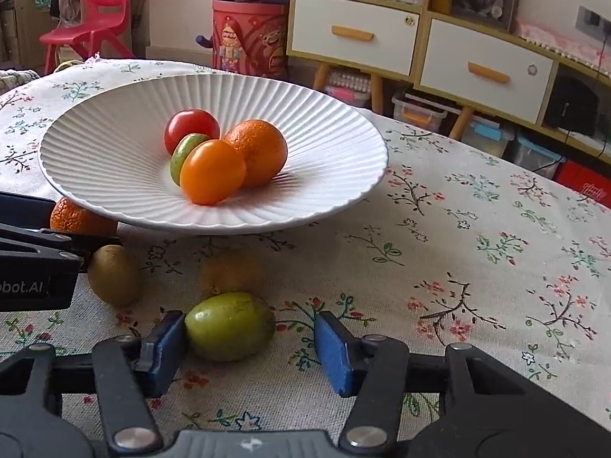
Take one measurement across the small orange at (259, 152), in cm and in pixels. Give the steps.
Real size: about 3.7 cm
Endpoints: (246, 121), (271, 179)
Size in pixels = sqrt((271 - 246)^2 + (179 - 121)^2) = 63 px
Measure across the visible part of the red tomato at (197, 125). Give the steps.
Real size: about 3.6 cm
Endpoints: (164, 137), (215, 119)
Size in pixels = sqrt((215 - 164)^2 + (137 - 119)^2) = 54 px
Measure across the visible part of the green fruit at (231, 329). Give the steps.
Real size: about 2.6 cm
Endpoints: (223, 294), (239, 359)
Size in pixels = sqrt((239 - 223)^2 + (359 - 294)^2) = 67 px
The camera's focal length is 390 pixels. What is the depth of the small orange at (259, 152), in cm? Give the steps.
Depth = focal length * real size / size in pixels = 390 * 3.7 / 63 = 22.9 cm
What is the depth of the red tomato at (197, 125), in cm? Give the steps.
Depth = focal length * real size / size in pixels = 390 * 3.6 / 54 = 26.0 cm
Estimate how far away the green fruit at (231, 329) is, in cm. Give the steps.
Depth = focal length * real size / size in pixels = 390 * 2.6 / 67 = 15.1 cm
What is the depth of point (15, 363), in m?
0.075
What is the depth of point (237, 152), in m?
0.206
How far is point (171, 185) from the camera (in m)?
0.239
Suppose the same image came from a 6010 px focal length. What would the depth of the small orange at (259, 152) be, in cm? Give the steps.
Depth = focal length * real size / size in pixels = 6010 * 3.7 / 63 = 353.0 cm
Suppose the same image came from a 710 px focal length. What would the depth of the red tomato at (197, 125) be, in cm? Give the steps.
Depth = focal length * real size / size in pixels = 710 * 3.6 / 54 = 47.3 cm
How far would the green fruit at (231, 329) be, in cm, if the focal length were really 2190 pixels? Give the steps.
Depth = focal length * real size / size in pixels = 2190 * 2.6 / 67 = 85.0 cm
